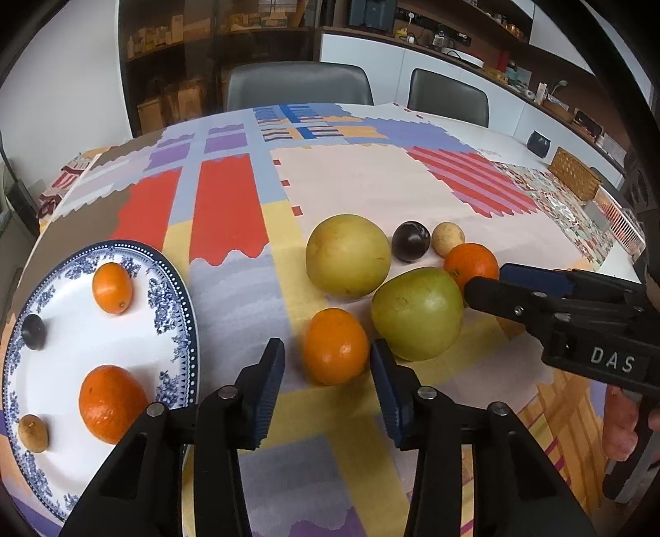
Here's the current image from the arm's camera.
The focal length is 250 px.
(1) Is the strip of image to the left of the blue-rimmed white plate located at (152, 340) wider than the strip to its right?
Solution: no
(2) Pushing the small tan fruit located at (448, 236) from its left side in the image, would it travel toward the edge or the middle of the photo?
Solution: the edge
